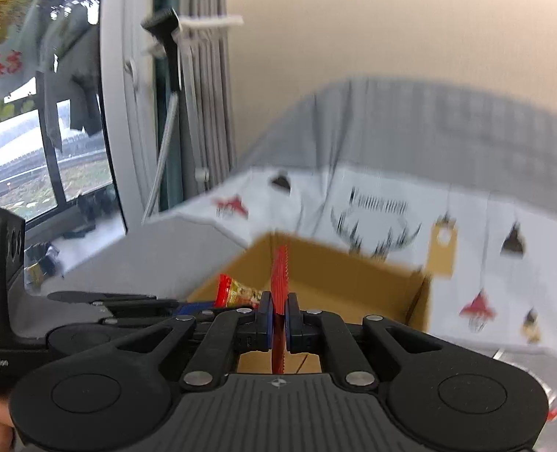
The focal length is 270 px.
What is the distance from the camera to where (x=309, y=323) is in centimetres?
9.7

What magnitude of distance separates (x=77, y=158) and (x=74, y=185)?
304 mm

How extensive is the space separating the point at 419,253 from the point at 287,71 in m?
0.716

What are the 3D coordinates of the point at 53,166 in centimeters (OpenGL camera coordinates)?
(-182.0, 49.8, -163.6)

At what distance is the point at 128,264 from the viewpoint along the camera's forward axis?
0.344 m

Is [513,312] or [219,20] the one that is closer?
[513,312]

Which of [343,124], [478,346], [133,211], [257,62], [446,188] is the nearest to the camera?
[478,346]

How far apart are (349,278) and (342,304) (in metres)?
0.053

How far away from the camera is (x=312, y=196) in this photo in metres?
0.610

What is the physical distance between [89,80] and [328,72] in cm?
111.3

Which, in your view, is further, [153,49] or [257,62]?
[257,62]

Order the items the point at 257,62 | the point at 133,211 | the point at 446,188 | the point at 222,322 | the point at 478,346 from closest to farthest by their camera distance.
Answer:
the point at 222,322
the point at 478,346
the point at 446,188
the point at 257,62
the point at 133,211

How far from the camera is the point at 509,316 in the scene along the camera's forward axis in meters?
0.364

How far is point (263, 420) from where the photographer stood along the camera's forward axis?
4.3 centimetres

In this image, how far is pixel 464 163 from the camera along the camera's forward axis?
0.489 metres

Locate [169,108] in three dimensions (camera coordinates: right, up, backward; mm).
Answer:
(-311, 339, -692)

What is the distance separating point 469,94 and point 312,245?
527 mm

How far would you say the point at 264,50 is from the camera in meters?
0.842

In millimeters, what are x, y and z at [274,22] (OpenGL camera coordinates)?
(-17, 717, -772)

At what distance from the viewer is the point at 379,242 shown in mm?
529

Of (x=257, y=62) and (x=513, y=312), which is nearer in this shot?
(x=513, y=312)

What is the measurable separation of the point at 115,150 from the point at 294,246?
80.6cm

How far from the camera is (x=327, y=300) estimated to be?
464 millimetres
